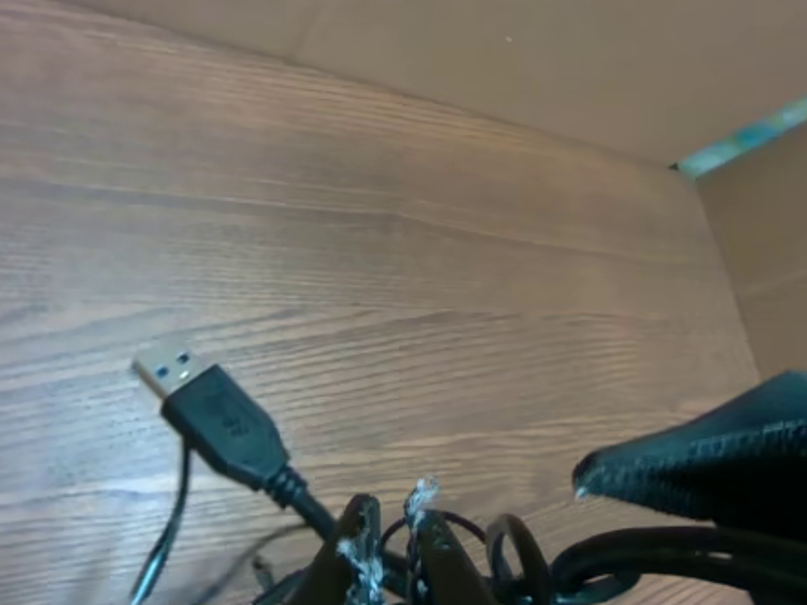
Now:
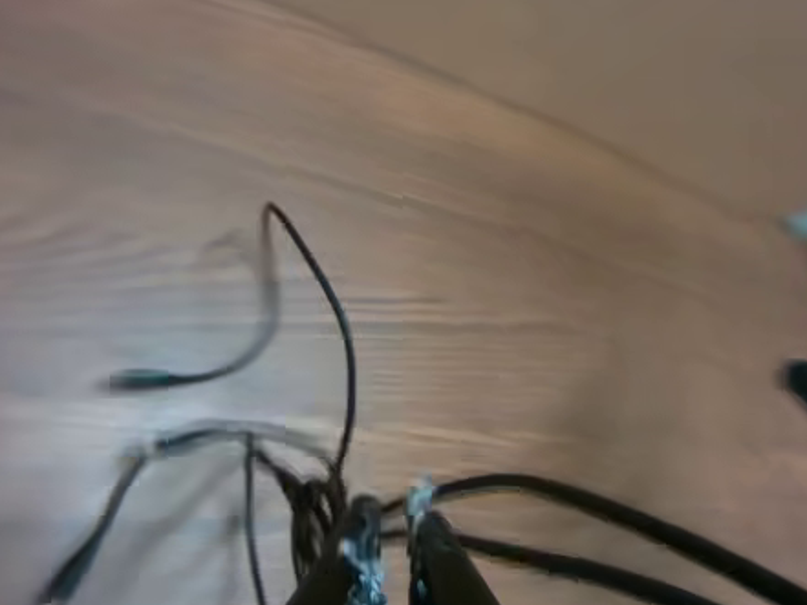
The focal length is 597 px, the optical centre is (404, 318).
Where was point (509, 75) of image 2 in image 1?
[352, 50]
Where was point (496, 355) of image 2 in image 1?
[375, 359]
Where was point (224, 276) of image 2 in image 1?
[23, 331]
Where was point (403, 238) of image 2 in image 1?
[249, 249]
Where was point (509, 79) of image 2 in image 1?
[353, 54]
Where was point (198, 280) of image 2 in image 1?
out of view
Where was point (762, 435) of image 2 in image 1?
[676, 387]
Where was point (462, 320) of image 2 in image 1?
[330, 329]
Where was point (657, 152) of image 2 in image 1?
[532, 111]
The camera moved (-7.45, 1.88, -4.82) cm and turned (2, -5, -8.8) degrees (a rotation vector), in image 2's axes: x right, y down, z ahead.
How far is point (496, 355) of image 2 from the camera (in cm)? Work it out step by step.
In image 1: (375, 359)
Lens distortion: small
With the camera's turn undone = (375, 359) rotated by (-2, 5, 8.8) degrees = (419, 379)
Shift in x = 419 − 496 = -77 px
Pixels from centre = 419 − 404 = 15 px
Depth = (focal length × move right − pixels from centre × move ahead) ÷ shift = (597 × (-7.45) − 15 × (-4.82)) ÷ (-77) = (-4447.65 − (-72.3)) ÷ (-77) = -4375.35 ÷ (-77) = 56.8 cm
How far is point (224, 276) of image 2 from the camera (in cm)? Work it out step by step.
In image 1: (23, 331)
Lens distortion: small
With the camera's turn undone = (23, 331) rotated by (-2, 5, 8.8) degrees = (93, 299)
Shift in x = 93 − 224 = -131 px
Pixels from centre = 93 − 404 = -311 px
Depth = (focal length × move right − pixels from centre × move ahead) ÷ shift = (597 × (-7.45) − (-311) × (-4.82)) ÷ (-131) = (-4447.65 − 1499.02) ÷ (-131) = -5946.67 ÷ (-131) = 45.4 cm
